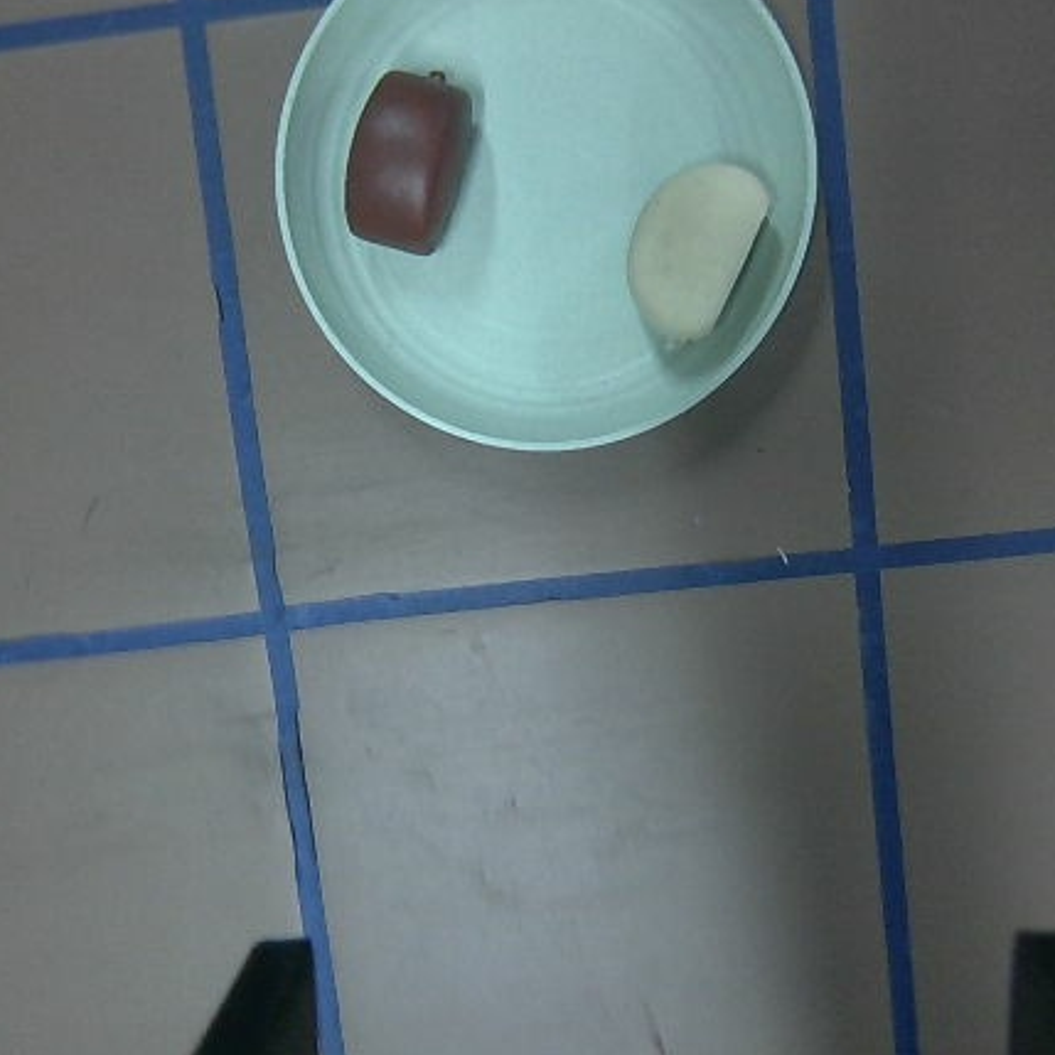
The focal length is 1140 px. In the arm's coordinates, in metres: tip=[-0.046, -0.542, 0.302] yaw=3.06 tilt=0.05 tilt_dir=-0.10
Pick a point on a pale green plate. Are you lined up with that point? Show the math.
Pale green plate: pixel (613, 72)
Where the gripper would land: (639, 618)
Error right in the image ~ -0.010 m
Error up in the image ~ 0.212 m
Image right, in the arm's axes = (cos(yaw), sin(yaw)) = (cos(3.06), sin(3.06)) = (-0.997, 0.082)
Image up, in the arm's axes = (-sin(yaw), cos(yaw)) = (-0.082, -0.997)
Move = error right * image right + error up * image up = -0.010 * (-0.997, 0.082) + 0.212 * (-0.082, -0.997) = (-0.007, -0.212) m
Target = tip + move = (-0.046, -0.542) + (-0.007, -0.212) = (-0.053, -0.754) m
Length of the move = sqrt((-0.007)**2 + (-0.212)**2) = 0.212 m
Lined up (within 0.02 m)? 0.212 >= 0.02, so no
